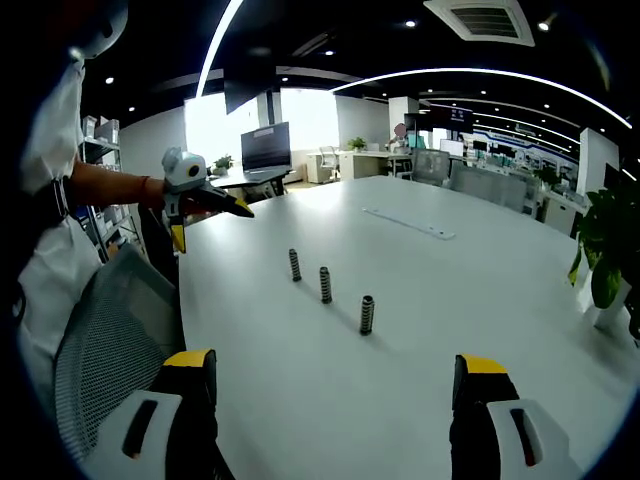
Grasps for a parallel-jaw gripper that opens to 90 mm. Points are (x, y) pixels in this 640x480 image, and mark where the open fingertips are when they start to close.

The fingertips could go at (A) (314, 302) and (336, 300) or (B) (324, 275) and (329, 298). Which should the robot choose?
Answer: B

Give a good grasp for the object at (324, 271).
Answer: [[310, 285], [342, 288]]

